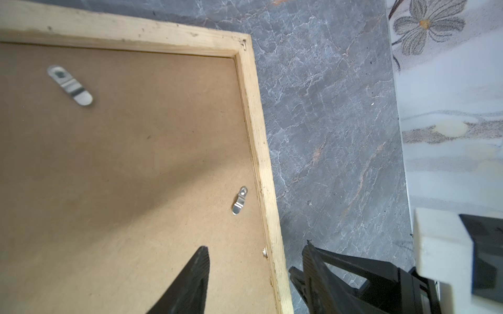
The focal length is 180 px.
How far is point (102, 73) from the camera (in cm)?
10.7
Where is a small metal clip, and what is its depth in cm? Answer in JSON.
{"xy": [240, 203], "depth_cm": 15.5}
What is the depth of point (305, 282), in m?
0.075
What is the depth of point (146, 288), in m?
0.120
